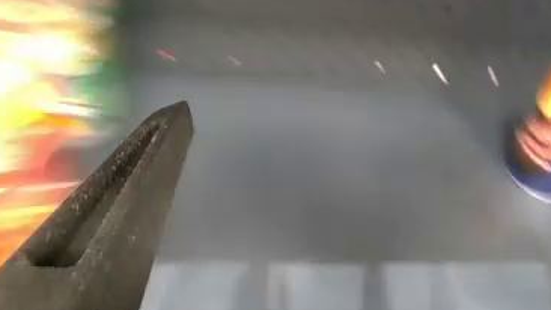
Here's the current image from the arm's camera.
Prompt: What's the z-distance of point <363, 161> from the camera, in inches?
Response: 14.3 inches.

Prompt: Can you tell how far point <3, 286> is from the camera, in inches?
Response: 3.1 inches.

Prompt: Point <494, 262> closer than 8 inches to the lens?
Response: No.

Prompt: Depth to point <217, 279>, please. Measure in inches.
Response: 12.1 inches.

